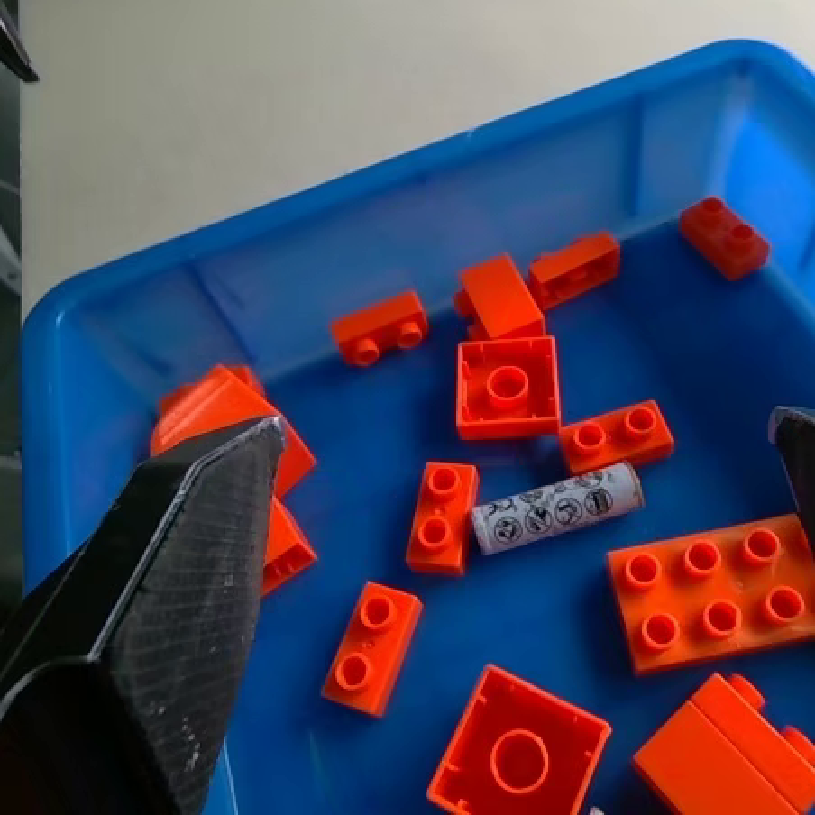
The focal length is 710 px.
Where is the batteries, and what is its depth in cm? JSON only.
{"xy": [558, 509], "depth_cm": 19.0}
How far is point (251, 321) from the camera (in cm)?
22.9
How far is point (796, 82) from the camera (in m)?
0.204
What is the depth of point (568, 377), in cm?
22.4
